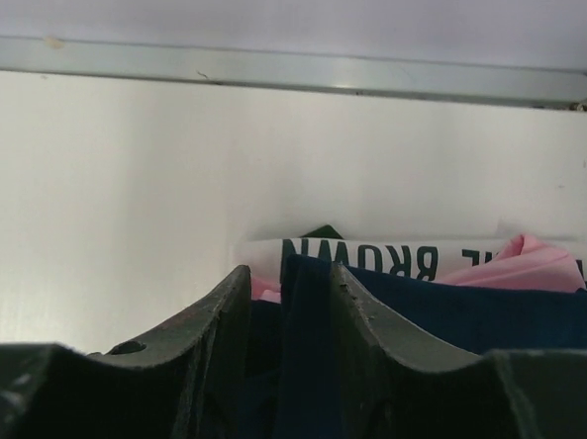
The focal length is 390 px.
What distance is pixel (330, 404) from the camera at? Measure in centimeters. Looks like 17.3 cm.
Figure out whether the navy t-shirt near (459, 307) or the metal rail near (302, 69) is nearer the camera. The nearer one is the navy t-shirt.
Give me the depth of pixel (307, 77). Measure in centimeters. Its depth is about 24.6 cm.
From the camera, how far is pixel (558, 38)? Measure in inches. Its depth is about 8.9 in.
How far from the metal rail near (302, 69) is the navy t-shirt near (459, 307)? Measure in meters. Around 0.169 m, point to point.
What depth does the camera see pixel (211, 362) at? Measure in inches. 2.9 in or so.
